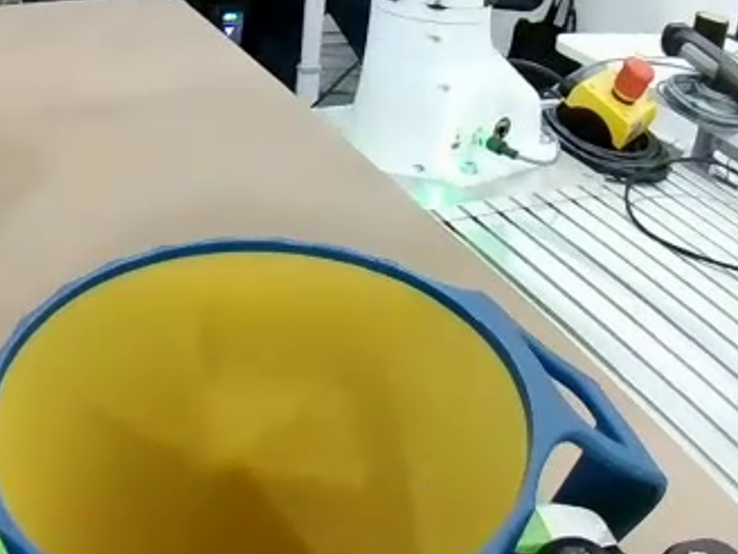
1. From the viewpoint of this shot, is the spot at (239, 140) under 810 mm away?
Yes.
2. Depth of the spot at (646, 363) from the viewer?
555 mm.
3. Which is further into the scene, the spot at (615, 97) or the spot at (230, 104)?
The spot at (615, 97).
4. Quick one: depth of the spot at (39, 341)?
116 mm.
